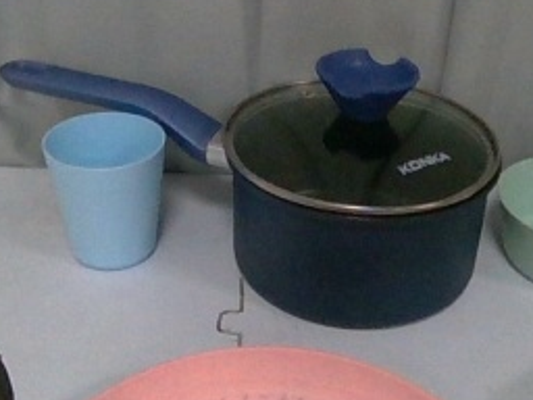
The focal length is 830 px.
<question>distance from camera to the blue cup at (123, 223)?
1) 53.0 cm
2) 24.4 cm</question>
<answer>1)</answer>
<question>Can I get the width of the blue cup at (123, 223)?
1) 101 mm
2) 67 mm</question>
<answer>2)</answer>
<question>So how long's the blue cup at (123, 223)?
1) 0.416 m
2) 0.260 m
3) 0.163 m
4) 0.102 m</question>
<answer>4)</answer>
